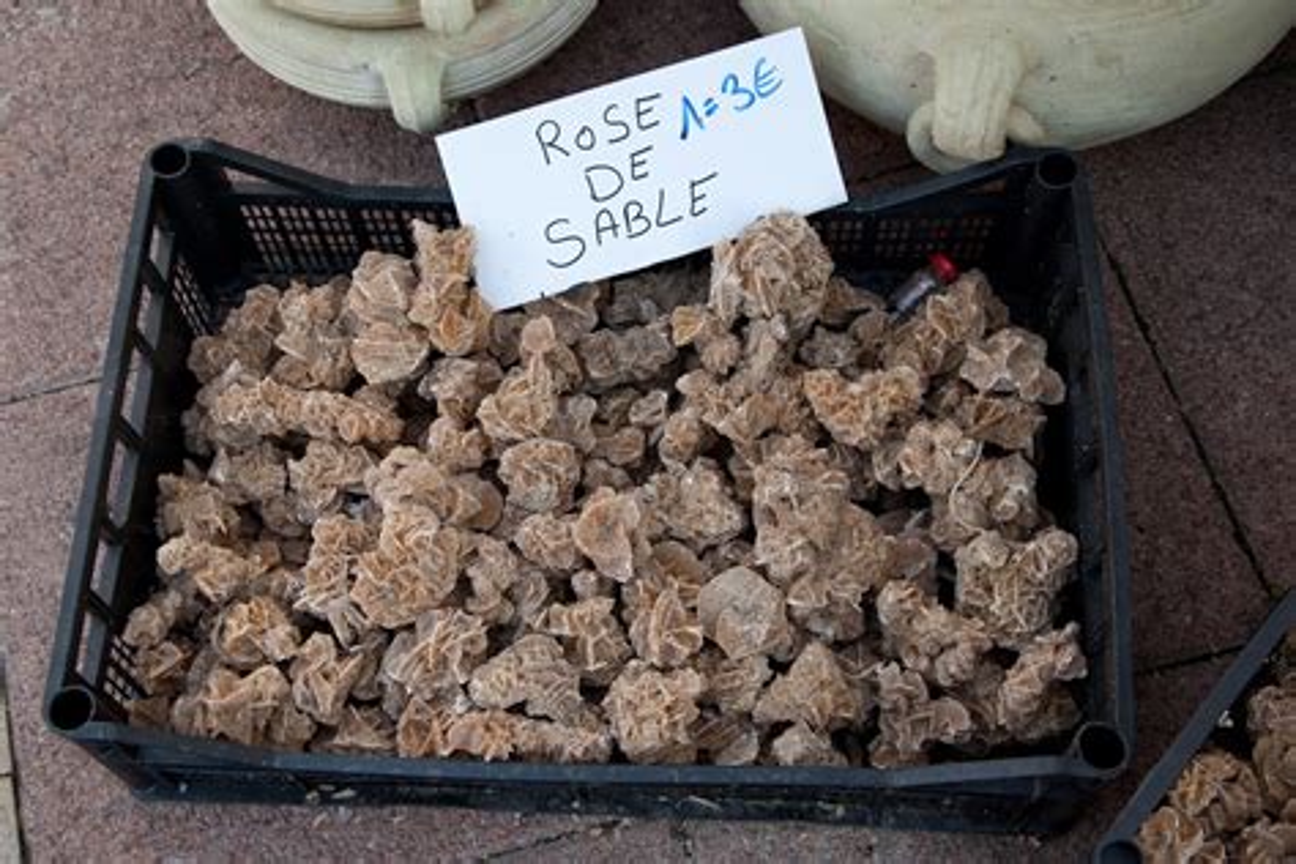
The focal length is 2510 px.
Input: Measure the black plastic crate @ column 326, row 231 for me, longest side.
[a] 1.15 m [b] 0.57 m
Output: b
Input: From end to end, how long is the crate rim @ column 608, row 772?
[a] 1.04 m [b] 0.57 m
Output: b
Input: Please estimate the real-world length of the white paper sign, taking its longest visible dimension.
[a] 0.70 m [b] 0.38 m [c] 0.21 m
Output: c
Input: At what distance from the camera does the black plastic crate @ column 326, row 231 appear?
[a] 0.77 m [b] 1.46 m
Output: b
